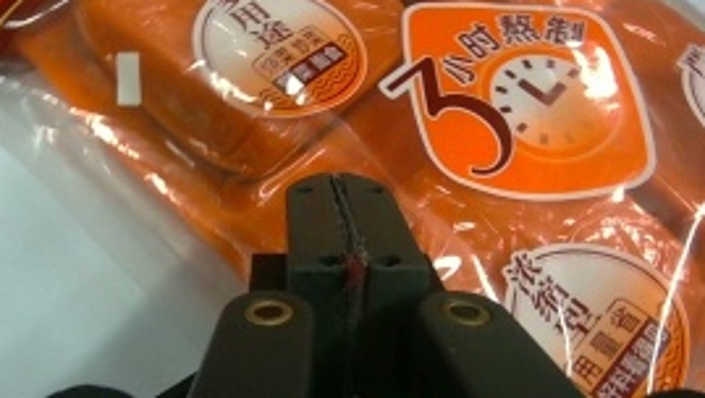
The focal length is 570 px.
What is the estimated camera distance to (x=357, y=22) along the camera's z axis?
109 millimetres

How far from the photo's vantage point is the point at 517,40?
0.119m

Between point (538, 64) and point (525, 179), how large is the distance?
27mm

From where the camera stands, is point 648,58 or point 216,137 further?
point 648,58

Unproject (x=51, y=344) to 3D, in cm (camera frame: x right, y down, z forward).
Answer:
(-5.6, 2.7, 9.9)

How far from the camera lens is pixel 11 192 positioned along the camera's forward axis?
0.353 feet

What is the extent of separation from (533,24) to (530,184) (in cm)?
4.0

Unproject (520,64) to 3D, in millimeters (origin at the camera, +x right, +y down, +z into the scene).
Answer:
(32, -26, 114)

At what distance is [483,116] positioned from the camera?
0.107 meters

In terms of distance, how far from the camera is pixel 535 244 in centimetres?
9.8

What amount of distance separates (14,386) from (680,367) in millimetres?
112

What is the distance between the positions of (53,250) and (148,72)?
0.041 metres

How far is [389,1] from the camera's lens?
0.117 meters

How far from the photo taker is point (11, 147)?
0.358 feet

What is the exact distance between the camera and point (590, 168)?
0.106 m

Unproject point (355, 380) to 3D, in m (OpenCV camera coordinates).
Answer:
(0.000, 0.024, 0.077)

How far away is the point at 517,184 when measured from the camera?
102 mm

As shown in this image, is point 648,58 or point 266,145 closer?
point 266,145

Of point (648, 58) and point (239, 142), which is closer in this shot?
point (239, 142)

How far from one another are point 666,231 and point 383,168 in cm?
5.1

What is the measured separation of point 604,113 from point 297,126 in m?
0.058
